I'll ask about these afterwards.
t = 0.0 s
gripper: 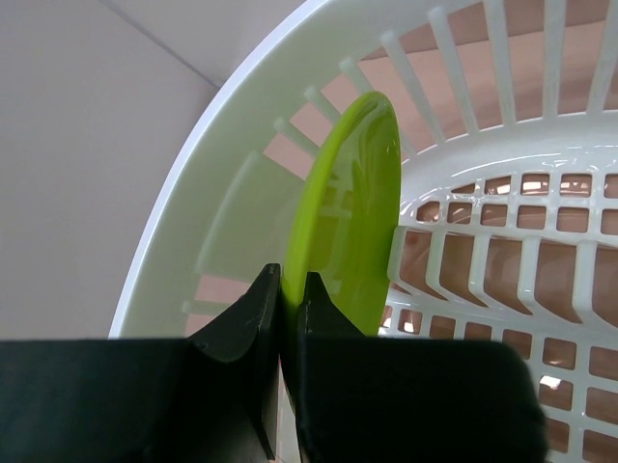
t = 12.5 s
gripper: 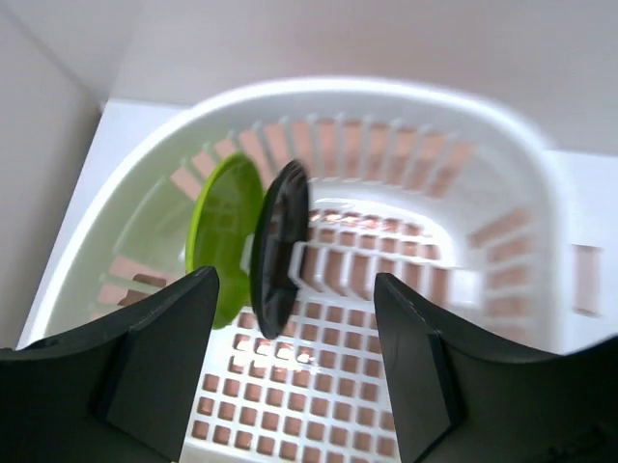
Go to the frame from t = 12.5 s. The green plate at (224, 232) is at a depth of 12.2 inches.
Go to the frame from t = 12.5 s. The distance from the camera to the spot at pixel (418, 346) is 3.4 inches.
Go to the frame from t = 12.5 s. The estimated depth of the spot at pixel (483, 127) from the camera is 10.4 inches.
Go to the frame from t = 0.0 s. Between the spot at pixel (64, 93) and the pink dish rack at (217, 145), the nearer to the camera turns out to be the pink dish rack at (217, 145).
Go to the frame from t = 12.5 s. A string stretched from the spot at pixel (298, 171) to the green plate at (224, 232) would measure 3.1 inches.
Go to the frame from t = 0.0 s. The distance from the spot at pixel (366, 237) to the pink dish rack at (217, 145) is 3.5 inches.
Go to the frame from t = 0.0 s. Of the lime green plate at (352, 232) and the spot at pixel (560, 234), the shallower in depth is the lime green plate at (352, 232).
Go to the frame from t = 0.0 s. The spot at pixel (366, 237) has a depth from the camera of 8.1 inches.
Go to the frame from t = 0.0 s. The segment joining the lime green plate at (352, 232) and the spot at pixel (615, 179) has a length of 6.4 inches.
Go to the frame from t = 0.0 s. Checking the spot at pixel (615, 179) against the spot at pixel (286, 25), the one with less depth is the spot at pixel (286, 25).
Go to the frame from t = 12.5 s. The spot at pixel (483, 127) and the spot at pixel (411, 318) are 8.6 inches apart.
